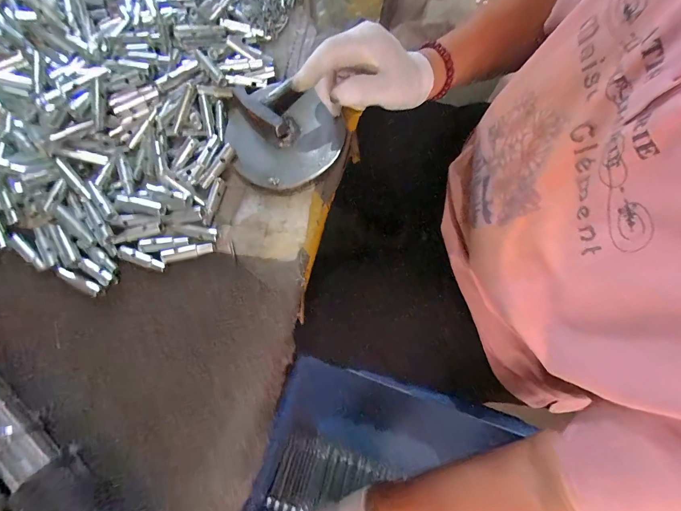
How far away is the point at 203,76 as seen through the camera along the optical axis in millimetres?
356

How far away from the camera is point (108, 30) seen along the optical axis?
1.277 ft

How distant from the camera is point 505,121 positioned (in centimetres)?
28.7

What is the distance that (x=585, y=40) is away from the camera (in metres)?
0.22

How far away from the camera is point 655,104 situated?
0.17m

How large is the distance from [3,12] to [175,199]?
39.2 centimetres

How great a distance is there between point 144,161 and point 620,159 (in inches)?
16.19

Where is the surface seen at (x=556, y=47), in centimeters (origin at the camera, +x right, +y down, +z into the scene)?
(16.6, -16.0, 24.5)

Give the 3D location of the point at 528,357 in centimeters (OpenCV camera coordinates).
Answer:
(19.4, 10.5, 33.1)

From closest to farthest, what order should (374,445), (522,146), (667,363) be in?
(667,363) < (522,146) < (374,445)

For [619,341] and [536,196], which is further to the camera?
[536,196]

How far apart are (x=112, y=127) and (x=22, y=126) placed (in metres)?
0.10

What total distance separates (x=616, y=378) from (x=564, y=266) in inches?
2.78

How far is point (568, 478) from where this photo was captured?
22.8 cm

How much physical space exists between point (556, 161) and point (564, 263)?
0.07m

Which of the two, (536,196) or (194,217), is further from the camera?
(194,217)

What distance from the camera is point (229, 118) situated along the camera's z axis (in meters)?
0.34

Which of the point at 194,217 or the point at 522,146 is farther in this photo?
the point at 194,217

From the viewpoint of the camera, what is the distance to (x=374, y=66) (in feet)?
0.97

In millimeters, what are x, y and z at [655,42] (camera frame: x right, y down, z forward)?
(174, -118, 176)

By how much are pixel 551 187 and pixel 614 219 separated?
4.8cm

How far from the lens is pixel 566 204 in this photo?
0.717ft

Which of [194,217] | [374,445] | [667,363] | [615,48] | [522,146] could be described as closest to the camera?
[667,363]
